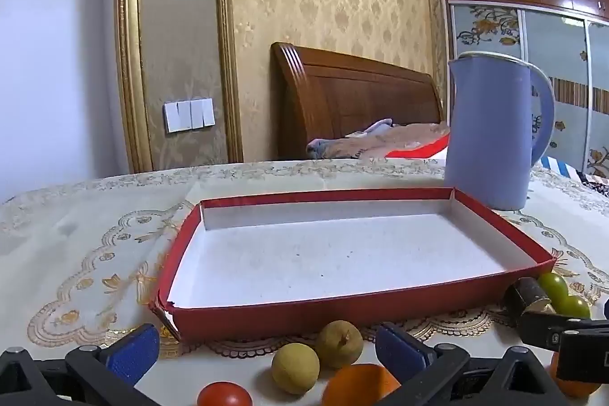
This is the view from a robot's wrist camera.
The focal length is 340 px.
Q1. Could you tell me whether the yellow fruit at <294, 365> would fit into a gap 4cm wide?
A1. yes

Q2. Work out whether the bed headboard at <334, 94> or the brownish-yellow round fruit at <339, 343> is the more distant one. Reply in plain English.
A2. Of the bed headboard at <334, 94> and the brownish-yellow round fruit at <339, 343>, the camera is farther from the bed headboard.

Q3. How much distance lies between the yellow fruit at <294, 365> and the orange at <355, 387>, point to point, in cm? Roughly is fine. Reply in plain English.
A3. The yellow fruit at <294, 365> and the orange at <355, 387> sit about 4cm from each other.

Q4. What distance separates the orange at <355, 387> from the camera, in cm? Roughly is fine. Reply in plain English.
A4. The orange at <355, 387> appears at a camera distance of 14cm.

